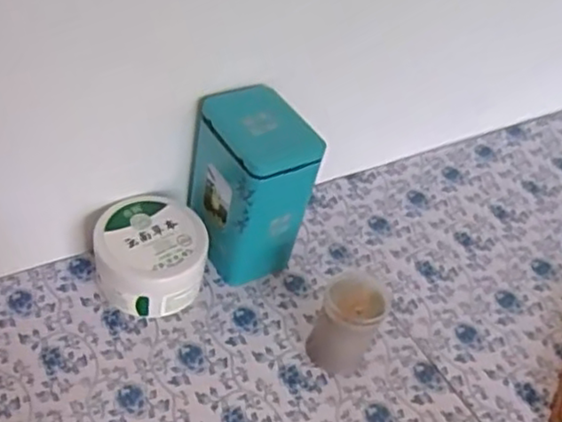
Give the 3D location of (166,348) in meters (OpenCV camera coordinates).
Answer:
(-0.092, 0.110, 0.526)

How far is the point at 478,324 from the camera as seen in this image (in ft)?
2.008

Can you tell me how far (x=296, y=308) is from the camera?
58.1 cm

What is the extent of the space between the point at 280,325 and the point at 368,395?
8.8 cm

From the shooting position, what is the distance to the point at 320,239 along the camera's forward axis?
25.49 inches

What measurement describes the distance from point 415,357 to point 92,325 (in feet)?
0.867

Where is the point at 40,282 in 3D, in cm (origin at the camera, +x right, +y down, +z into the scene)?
(-20.3, 6.1, 54.1)

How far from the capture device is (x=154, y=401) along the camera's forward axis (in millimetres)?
492

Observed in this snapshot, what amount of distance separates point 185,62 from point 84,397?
0.261m

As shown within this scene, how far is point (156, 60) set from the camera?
1.552 ft

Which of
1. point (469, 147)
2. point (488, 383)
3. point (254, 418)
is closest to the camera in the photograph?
point (254, 418)

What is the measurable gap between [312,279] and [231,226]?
0.352 ft

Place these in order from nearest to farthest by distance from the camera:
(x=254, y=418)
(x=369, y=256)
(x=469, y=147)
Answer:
(x=254, y=418) → (x=369, y=256) → (x=469, y=147)

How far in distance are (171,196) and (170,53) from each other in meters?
0.134

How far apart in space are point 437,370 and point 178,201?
252 millimetres

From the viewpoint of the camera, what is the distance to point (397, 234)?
2.204 ft

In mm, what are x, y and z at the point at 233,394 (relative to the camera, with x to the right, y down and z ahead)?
(-37, 141, 511)

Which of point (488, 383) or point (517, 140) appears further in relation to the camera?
point (517, 140)

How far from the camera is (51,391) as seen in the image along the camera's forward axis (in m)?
0.477

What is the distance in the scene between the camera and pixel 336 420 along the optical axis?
515 millimetres

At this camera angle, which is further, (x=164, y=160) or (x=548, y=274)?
(x=548, y=274)

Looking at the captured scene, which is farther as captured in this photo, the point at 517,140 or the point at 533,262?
the point at 517,140

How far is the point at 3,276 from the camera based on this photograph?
539 mm
